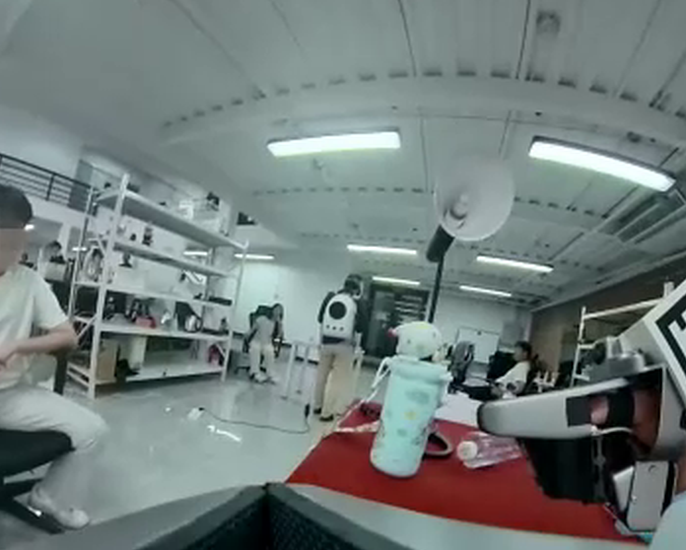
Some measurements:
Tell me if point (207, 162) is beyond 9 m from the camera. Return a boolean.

false

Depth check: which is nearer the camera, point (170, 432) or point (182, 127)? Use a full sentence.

Comparing point (170, 432) and point (182, 127), the smaller distance from the camera belongs to point (170, 432).

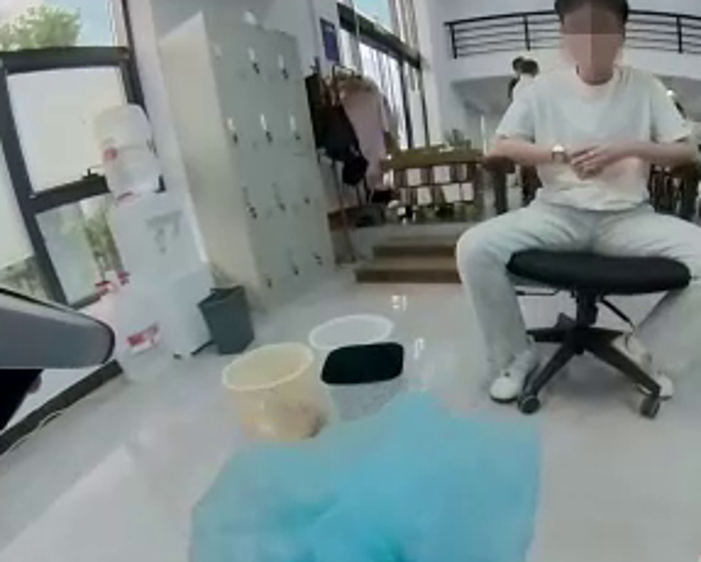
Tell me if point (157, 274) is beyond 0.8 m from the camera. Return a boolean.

true

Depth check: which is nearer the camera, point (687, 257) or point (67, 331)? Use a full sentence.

Comparing point (687, 257) and point (67, 331), the smaller distance from the camera belongs to point (67, 331).

